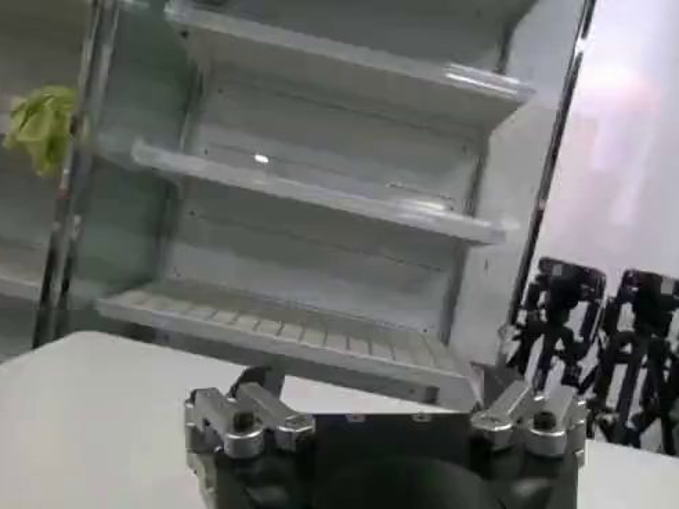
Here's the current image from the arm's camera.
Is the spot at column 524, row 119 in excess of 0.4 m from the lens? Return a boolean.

true

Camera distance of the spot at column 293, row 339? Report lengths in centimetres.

110.8

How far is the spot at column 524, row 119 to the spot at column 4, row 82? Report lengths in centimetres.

150.5

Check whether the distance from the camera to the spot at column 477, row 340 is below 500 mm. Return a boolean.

false

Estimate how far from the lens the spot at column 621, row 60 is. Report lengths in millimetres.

1616

